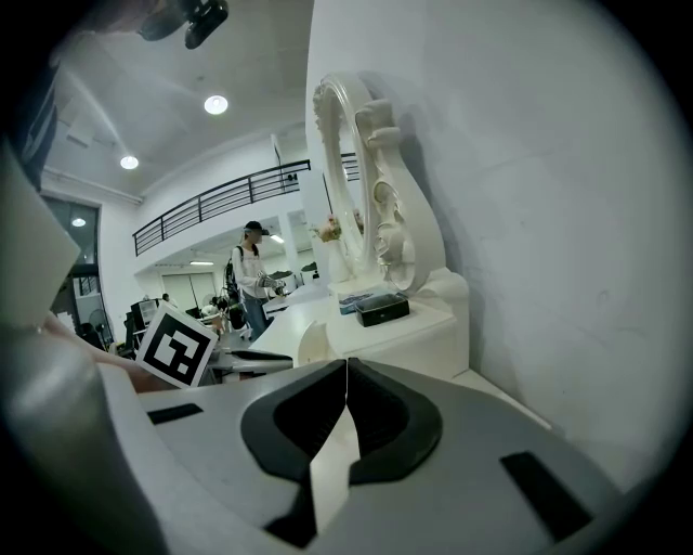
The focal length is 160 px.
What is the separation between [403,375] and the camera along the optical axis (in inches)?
3.10

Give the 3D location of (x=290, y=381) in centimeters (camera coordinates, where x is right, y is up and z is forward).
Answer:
(-2.9, -5.2, 7.2)

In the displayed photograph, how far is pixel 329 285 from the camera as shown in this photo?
2.525ft

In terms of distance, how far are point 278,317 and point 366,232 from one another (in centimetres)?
62.5

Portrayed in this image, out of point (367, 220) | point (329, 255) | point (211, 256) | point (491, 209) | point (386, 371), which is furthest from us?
point (211, 256)

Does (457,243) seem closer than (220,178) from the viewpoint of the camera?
Yes

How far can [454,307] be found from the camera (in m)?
0.161

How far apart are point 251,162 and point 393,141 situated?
16.301 feet

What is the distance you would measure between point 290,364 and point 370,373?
0.166m

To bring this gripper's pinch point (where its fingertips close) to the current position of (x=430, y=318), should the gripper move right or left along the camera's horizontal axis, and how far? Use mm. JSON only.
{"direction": "right", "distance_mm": 101}

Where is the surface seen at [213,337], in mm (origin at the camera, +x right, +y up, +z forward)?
(-136, -60, 134)

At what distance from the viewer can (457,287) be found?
6.35 inches

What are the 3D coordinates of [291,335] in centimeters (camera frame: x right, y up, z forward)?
(-17.1, -17.5, 47.4)

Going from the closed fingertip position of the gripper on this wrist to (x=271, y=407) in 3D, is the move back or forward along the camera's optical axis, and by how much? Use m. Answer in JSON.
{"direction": "back", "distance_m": 0.055}

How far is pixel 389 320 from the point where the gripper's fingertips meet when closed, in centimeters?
10.4

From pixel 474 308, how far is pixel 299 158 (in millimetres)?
4750

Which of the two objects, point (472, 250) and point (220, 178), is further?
point (220, 178)

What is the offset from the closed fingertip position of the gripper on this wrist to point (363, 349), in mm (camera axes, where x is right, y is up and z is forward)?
(22, -15, 42)

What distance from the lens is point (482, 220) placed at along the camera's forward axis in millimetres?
148

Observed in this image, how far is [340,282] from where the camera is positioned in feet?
2.536

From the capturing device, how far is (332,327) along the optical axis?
223 mm

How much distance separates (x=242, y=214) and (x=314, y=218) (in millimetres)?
3086

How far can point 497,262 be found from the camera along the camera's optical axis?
0.141 metres

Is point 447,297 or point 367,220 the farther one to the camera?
point 367,220

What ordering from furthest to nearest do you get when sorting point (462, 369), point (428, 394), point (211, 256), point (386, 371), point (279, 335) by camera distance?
1. point (211, 256)
2. point (279, 335)
3. point (462, 369)
4. point (386, 371)
5. point (428, 394)

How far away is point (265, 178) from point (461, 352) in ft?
15.363

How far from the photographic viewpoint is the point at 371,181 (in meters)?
0.262
